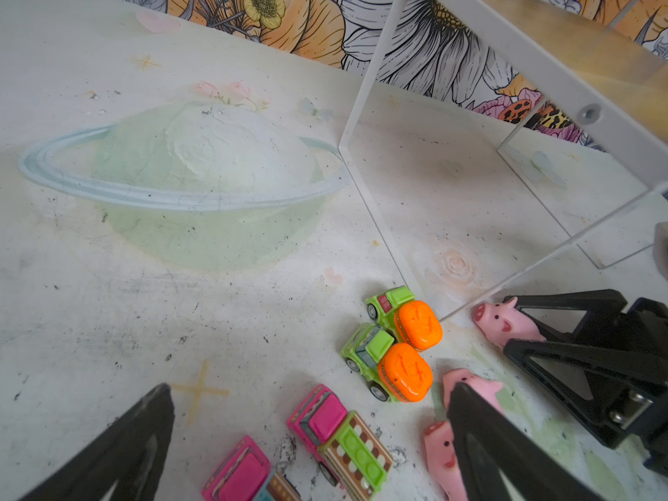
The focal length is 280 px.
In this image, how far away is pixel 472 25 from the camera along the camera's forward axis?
16.7 cm

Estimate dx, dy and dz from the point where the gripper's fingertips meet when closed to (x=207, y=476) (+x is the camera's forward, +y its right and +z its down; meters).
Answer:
(0.046, -0.056, 0.059)

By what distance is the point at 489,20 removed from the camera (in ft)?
0.524

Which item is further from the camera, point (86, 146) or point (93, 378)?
point (86, 146)

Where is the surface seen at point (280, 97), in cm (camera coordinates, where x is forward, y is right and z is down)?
(33.8, -6.7, -17.7)

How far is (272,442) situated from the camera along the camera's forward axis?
0.159 m

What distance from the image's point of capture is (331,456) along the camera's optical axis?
140mm

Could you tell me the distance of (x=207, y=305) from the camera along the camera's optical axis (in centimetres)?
18.2

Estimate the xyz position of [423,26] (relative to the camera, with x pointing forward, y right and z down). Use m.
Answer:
(0.424, 0.133, -0.315)

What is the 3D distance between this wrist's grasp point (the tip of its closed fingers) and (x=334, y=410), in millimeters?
65

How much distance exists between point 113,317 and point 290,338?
0.108 m

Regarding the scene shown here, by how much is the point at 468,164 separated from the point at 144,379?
425 mm

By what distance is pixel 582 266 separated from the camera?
14.30 inches

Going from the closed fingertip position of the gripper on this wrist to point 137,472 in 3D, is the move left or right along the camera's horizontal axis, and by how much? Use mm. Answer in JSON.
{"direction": "left", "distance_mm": 48}

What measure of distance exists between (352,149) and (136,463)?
31.3 centimetres

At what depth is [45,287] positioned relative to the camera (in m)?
0.154

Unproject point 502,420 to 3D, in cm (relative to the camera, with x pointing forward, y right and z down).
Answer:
(7.9, 4.3, 4.1)

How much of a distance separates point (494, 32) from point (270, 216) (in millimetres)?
185

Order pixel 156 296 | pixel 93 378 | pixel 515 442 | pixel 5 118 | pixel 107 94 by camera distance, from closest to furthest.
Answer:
pixel 515 442 < pixel 93 378 < pixel 156 296 < pixel 5 118 < pixel 107 94

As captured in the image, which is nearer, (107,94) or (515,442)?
(515,442)

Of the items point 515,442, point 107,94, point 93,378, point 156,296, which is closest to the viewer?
point 515,442

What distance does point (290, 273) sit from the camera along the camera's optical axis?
21.8cm

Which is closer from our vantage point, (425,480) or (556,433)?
(425,480)

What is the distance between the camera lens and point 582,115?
0.132m

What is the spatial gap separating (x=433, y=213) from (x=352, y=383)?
7.90 inches

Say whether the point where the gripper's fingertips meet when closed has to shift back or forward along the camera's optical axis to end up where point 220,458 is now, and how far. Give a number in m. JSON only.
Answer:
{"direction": "forward", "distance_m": 0.052}

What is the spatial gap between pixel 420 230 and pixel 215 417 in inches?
9.23
